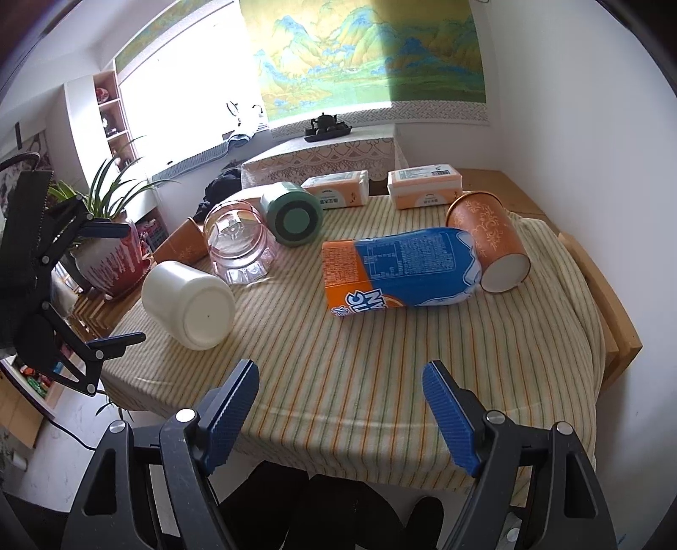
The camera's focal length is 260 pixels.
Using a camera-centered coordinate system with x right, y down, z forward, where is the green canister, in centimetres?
(-6.1, -10.2, 31.9)
